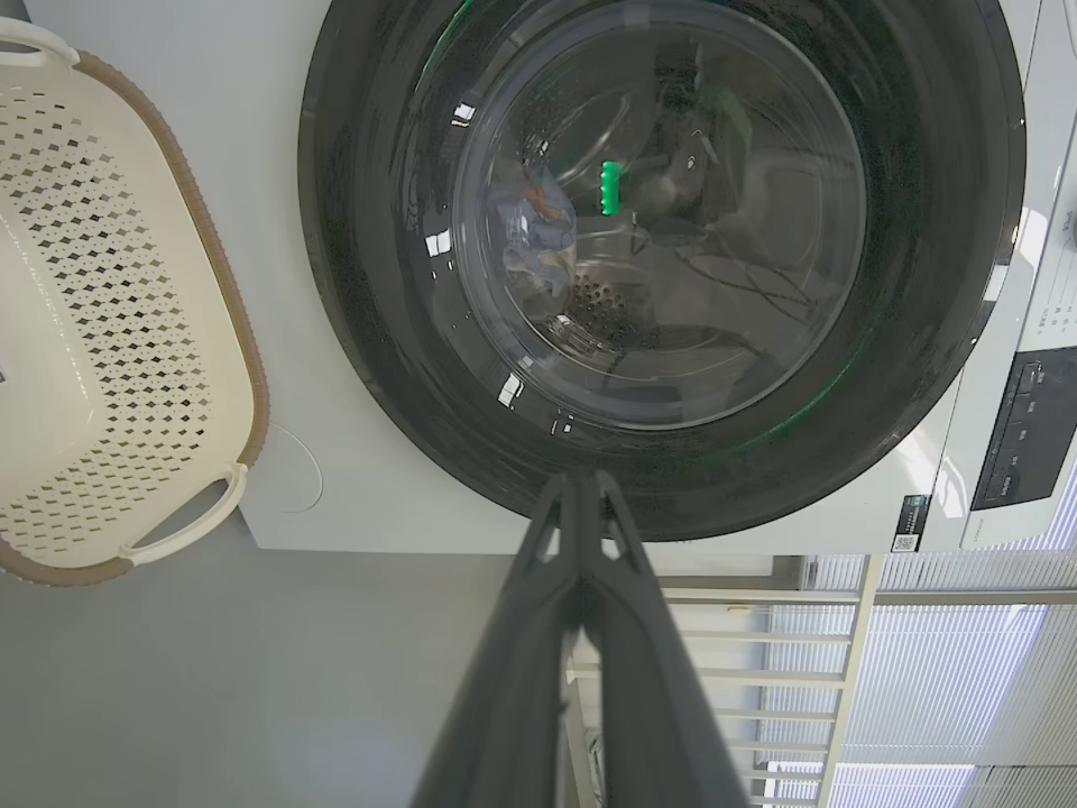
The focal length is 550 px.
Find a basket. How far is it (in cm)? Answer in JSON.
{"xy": [75, 396], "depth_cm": 40.7}
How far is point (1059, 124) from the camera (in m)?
0.322
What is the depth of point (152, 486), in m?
0.377
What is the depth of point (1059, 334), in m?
0.388
